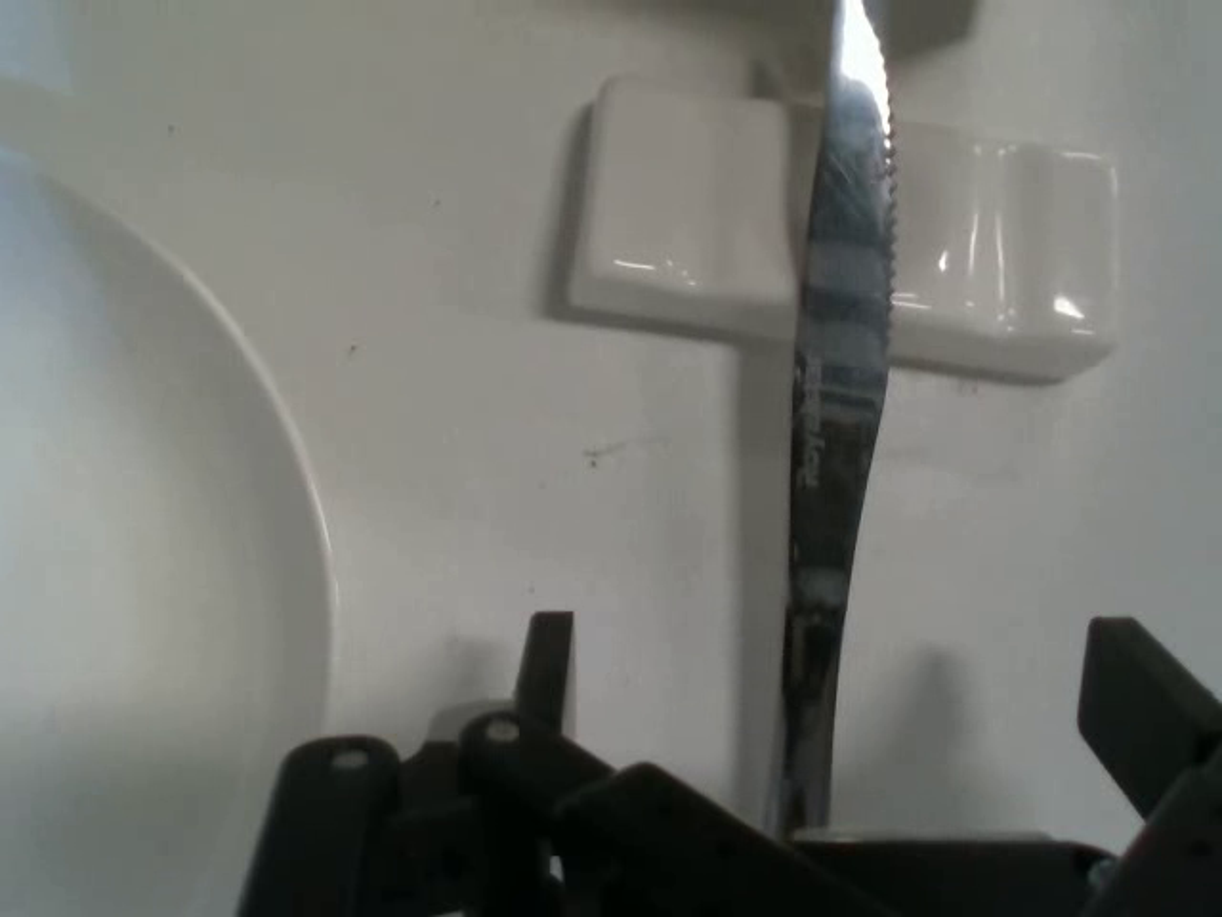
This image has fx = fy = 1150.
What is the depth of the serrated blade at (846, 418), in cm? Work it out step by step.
Real span ≈ 1.5 cm
Endpoints: (793, 415), (879, 420)
Span in the image = sqrt((879 - 793)^2 + (420 - 415)^2) = 86 px
Distance = focal length * real span / span in the image = 1150 * 1.5 / 86 = 20.1 cm
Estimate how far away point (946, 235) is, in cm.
21.9
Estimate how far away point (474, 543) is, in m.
0.218
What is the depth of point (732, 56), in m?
0.238
